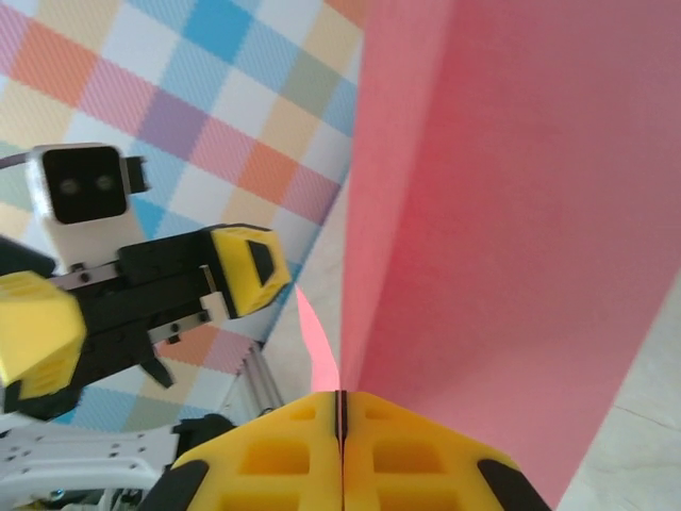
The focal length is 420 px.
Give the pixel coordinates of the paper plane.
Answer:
(511, 212)

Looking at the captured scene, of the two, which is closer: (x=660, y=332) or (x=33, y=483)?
(x=660, y=332)

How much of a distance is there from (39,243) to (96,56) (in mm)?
290

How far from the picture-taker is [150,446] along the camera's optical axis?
46.9 centimetres

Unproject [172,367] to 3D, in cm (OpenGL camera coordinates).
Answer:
(-30.9, -21.1, -79.2)

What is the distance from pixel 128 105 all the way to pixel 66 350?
59.4 cm

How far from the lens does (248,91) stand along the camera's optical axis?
0.707 metres

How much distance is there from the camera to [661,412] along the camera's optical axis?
24.2 centimetres

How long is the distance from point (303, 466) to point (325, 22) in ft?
2.593

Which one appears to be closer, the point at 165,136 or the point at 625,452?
the point at 625,452

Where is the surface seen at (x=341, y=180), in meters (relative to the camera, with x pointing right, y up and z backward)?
(0.011, 0.149, -0.814)

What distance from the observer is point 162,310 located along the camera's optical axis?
258 mm

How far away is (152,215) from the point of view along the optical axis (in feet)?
2.302

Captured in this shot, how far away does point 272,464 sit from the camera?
0.237 ft

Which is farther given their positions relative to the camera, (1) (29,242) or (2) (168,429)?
(1) (29,242)

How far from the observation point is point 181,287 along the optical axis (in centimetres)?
26.8

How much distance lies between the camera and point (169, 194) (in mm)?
703

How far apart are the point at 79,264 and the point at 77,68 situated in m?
0.514
